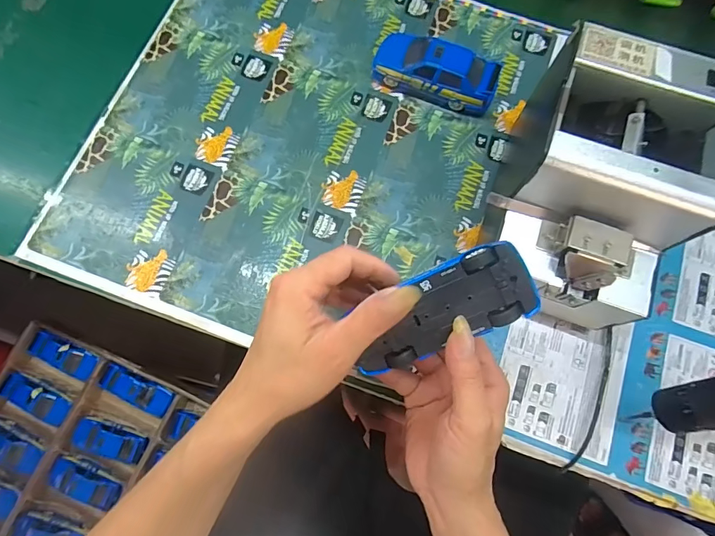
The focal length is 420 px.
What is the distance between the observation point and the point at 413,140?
44.1 cm

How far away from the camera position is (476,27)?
0.480 meters

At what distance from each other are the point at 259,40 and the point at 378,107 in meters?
0.158

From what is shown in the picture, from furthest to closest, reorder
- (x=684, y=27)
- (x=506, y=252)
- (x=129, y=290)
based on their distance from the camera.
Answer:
(x=684, y=27) → (x=129, y=290) → (x=506, y=252)

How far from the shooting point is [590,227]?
0.304 metres

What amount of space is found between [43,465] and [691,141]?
3.153 feet

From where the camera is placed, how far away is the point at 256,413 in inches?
10.02

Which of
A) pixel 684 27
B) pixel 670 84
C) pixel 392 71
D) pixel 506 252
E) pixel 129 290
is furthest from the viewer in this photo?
pixel 684 27

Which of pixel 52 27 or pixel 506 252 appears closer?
pixel 506 252

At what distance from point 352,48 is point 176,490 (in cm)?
45.1

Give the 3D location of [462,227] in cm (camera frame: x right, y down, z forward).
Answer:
(10.4, -4.0, 41.6)

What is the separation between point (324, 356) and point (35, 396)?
72.4cm

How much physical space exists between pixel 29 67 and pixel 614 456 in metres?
0.695

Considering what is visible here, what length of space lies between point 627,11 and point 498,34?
0.202 m

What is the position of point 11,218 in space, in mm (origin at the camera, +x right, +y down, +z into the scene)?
(-337, -48, 406)

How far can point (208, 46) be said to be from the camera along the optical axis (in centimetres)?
46.6

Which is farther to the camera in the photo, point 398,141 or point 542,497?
point 542,497

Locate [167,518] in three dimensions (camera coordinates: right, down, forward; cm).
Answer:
(-12.3, 16.2, 27.0)

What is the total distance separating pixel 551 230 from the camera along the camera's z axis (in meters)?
0.325

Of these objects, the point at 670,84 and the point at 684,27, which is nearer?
the point at 670,84

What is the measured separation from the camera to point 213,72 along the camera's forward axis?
455mm

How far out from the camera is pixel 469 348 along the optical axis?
26.3 cm

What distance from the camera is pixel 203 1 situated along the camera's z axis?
0.480 metres
